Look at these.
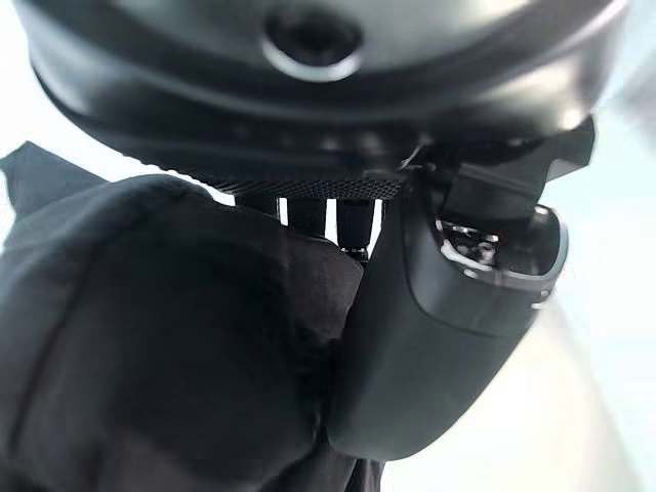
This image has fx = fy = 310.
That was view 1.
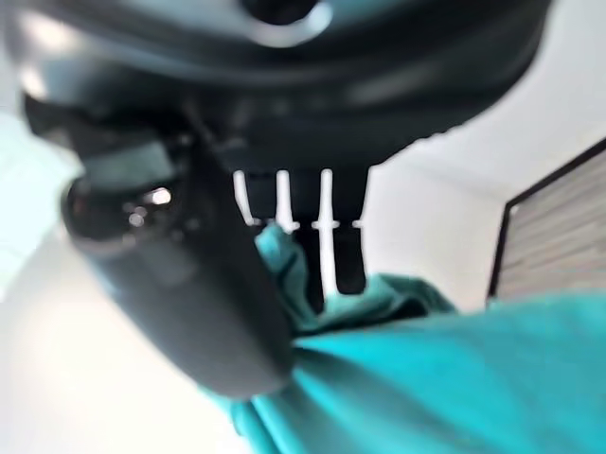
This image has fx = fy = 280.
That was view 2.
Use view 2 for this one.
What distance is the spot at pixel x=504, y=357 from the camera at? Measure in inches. Roughly 4.5 inches.
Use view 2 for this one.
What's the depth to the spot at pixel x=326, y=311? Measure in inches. The camera is 4.8 inches from the spot at pixel x=326, y=311.
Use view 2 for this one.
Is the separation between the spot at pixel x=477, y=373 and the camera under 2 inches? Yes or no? no
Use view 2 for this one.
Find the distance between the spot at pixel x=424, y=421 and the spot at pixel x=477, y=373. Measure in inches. Approximately 1.1 inches.
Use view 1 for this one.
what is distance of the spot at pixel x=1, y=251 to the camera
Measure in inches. The camera is 3.5 inches from the spot at pixel x=1, y=251.
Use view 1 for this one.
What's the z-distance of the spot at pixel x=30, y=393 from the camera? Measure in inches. I'd estimate 2.8 inches.
